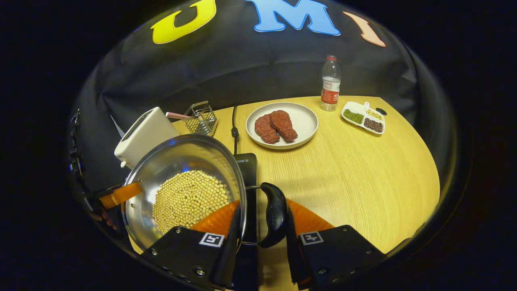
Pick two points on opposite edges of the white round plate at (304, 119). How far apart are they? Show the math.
True size ≈ 20.7 cm
Opposite edges: (246, 125), (318, 125)
Size in pixels = 318 − 246 = 72 px
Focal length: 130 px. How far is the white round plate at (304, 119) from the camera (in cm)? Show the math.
Distance from the camera = focal length × true size ÷ size in pixels = 130 × 20.7 ÷ 72 = 37.4 cm
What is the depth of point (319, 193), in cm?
22.7
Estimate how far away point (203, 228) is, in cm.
7.6
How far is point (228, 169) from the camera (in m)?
0.182
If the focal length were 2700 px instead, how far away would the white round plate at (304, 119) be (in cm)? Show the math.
Distance from the camera = focal length × true size ÷ size in pixels = 2700 × 20.7 ÷ 72 = 776.2 cm
